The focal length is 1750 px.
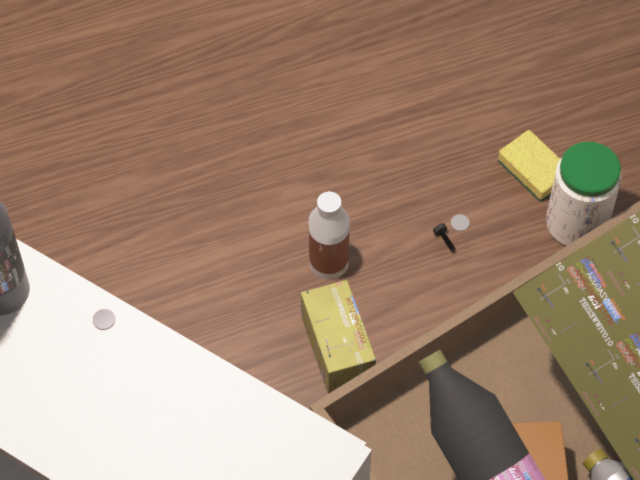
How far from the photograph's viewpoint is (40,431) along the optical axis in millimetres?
1718

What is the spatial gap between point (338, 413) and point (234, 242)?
301 mm

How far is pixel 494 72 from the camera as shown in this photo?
2.491 metres

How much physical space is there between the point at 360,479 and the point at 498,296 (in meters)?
0.553

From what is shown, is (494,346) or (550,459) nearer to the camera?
(550,459)

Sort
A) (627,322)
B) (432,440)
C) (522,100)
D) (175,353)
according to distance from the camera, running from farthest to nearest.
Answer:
(522,100) → (432,440) → (627,322) → (175,353)

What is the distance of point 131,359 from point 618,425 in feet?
2.081

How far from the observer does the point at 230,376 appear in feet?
5.734

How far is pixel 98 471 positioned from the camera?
5.567 ft

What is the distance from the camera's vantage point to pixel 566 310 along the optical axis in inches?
81.74

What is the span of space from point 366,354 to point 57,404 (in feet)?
1.827

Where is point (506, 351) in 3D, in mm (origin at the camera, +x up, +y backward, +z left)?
(-144, -2265, -241)

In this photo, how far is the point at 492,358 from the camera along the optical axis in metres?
2.260

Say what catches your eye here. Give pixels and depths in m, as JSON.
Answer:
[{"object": "bottle", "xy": [329, 237], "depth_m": 2.228}, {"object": "coin", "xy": [460, 222], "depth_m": 2.364}]

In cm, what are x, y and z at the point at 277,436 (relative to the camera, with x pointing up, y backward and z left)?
(-19.3, -171.5, 4.2)

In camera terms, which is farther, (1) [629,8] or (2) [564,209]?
(1) [629,8]

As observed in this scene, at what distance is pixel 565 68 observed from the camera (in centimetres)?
249.4

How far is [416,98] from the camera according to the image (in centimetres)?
246.9
